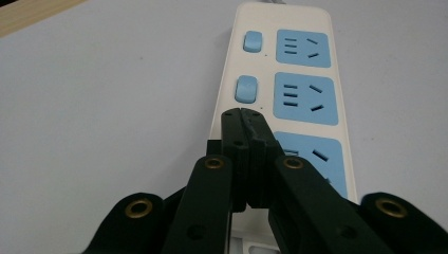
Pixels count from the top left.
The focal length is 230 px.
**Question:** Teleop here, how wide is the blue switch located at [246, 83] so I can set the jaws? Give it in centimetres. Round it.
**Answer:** 1 centimetre

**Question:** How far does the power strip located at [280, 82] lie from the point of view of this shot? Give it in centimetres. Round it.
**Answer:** Approximately 14 centimetres.

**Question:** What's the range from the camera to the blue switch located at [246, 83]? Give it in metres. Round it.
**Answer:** I'd estimate 0.13 metres.

